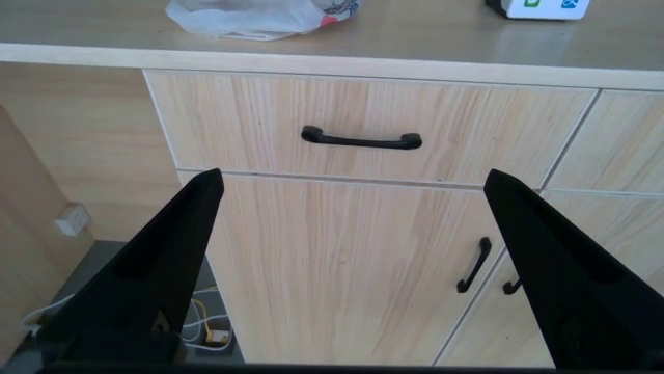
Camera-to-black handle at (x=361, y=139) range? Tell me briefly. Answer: Looks like 35.8 centimetres.
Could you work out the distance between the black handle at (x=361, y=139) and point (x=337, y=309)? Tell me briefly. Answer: Just about 39.5 centimetres.
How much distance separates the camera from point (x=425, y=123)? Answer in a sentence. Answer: Point (x=425, y=123) sits about 35.7 centimetres away.
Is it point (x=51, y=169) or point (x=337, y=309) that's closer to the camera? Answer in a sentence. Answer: Point (x=337, y=309) is nearer the lens.
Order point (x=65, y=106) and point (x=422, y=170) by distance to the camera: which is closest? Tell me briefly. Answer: Point (x=422, y=170), it seems.
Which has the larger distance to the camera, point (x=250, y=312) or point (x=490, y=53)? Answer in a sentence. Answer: I think point (x=250, y=312).
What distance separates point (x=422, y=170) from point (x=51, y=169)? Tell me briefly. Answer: About 118.7 centimetres, straight-line.
